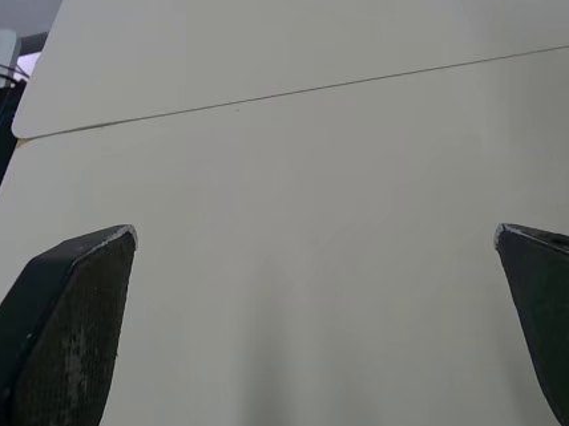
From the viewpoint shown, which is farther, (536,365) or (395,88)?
(395,88)

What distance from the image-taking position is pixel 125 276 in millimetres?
95

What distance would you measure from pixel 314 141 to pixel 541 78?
100 millimetres

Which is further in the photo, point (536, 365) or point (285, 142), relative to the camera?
point (285, 142)

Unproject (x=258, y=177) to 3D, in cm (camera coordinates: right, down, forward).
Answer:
(-1.1, -1.5, 21.8)

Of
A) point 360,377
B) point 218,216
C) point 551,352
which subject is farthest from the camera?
point 218,216

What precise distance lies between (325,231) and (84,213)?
10.6cm

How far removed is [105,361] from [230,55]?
0.219 metres

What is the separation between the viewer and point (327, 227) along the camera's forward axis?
0.641 ft

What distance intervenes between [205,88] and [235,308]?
0.126m

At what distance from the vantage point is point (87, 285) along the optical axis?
0.075m

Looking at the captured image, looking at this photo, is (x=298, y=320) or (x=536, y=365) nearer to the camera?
(x=536, y=365)

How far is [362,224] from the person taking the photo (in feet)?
0.634

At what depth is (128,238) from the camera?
98 mm

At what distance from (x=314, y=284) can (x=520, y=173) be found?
8.7 cm

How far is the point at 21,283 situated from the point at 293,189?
147 millimetres

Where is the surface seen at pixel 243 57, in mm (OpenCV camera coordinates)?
(-21, -81, 269)

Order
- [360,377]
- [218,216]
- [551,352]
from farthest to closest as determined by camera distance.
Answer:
[218,216] > [360,377] > [551,352]

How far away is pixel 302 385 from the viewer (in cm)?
16.1

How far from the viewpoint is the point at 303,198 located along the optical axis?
0.206 metres

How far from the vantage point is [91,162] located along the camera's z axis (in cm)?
24.4

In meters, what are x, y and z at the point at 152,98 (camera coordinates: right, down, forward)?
(-0.067, -0.058, 0.263)

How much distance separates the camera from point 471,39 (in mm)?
245
